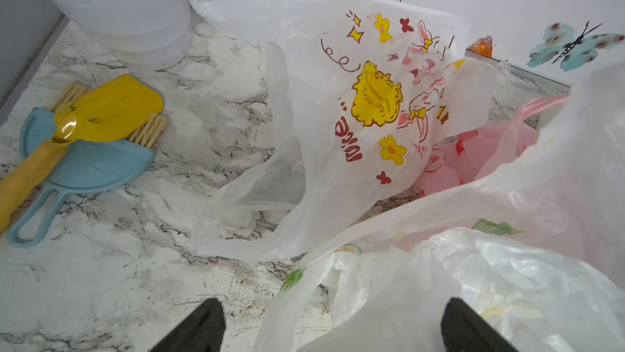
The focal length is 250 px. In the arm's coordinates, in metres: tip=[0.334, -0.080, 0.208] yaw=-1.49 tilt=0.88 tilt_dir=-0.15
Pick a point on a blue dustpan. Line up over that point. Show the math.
Blue dustpan: pixel (82, 169)
Where the gripper would land: (282, 286)
Offset right in the picture ≈ -0.210 m
Offset up in the picture ≈ 0.106 m
Picture right, in the arm's axes = (cos(yaw), sin(yaw)) = (cos(-1.49), sin(-1.49)) = (0.081, -0.997)
Picture up, in the arm's axes = (-sin(yaw), cos(yaw)) = (0.997, 0.081)
Move = offset right × picture right + offset up × picture up = -0.210 × (0.081, -0.997) + 0.106 × (0.997, 0.081) = (0.089, 0.218) m
Goal = tip + move = (0.334, -0.080) + (0.089, 0.218) = (0.423, 0.138) m
Length of the move = √(0.089² + 0.218²) = 0.235 m
Already lined up (within 0.02 m)? 0.235 ≥ 0.02, so no
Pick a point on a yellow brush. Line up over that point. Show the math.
Yellow brush: pixel (89, 116)
Where the gripper would land: (282, 286)
Offset right in the picture ≈ -0.215 m
Offset up in the picture ≈ 0.160 m
Picture right, in the arm's axes = (cos(yaw), sin(yaw)) = (cos(-1.49), sin(-1.49)) = (0.081, -0.997)
Picture up, in the arm's axes = (-sin(yaw), cos(yaw)) = (0.997, 0.081)
Move = offset right × picture right + offset up × picture up = -0.215 × (0.081, -0.997) + 0.160 × (0.997, 0.081) = (0.142, 0.227) m
Goal = tip + move = (0.334, -0.080) + (0.142, 0.227) = (0.476, 0.147) m
Length of the move = √(0.142² + 0.227²) = 0.268 m
Already lined up (within 0.02 m)? 0.268 ≥ 0.02, so no
